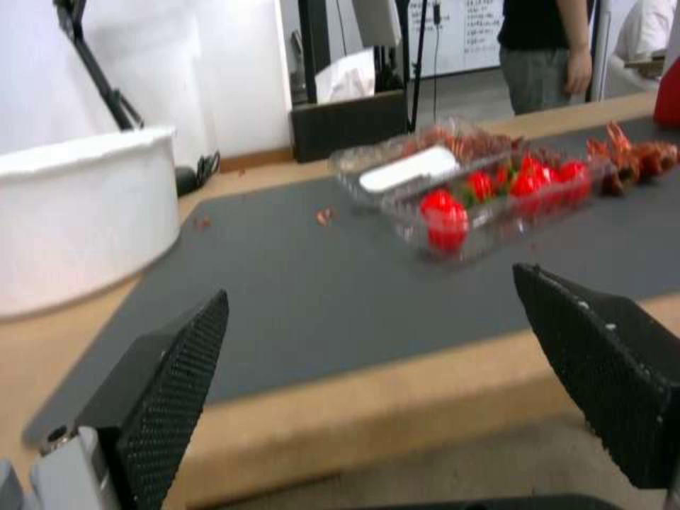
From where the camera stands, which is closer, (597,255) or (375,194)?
(597,255)

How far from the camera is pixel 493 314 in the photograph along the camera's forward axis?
22.4 centimetres

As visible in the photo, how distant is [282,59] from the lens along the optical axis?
0.727 metres

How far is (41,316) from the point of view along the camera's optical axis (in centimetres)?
31.3

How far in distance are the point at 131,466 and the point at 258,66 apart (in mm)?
749

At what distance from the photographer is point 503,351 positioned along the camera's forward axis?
0.651ft

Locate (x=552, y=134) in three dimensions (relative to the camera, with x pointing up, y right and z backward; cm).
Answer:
(15.9, 36.9, -58.9)

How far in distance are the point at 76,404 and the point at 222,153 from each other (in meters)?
0.614

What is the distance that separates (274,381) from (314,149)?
0.523 metres

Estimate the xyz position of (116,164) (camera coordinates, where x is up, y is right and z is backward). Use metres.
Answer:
(0.061, -0.193, -0.298)

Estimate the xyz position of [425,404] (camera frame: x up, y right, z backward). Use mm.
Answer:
(-59, 47, -185)

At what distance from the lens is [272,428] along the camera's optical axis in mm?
181

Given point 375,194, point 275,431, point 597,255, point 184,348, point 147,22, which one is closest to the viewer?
point 184,348

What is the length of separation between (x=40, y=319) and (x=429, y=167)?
405mm

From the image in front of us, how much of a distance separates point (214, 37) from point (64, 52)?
295 mm

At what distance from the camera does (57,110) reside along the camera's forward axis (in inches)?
27.72

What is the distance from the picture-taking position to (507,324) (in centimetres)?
21.5

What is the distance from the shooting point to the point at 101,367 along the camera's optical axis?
23.1 centimetres

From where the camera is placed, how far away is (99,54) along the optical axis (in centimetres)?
68.6

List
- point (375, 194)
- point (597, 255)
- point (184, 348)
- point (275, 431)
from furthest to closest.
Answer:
point (375, 194) → point (597, 255) → point (275, 431) → point (184, 348)

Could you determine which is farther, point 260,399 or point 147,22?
point 147,22

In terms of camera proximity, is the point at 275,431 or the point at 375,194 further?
the point at 375,194

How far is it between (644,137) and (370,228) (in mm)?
446
